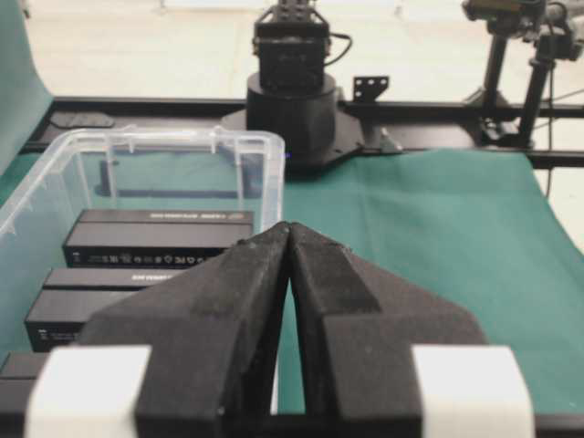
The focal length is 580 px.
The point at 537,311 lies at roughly 94 mm from the camera.
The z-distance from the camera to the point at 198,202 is 570 mm.
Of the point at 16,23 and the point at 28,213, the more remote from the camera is the point at 16,23.
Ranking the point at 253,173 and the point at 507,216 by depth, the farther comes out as the point at 507,216.
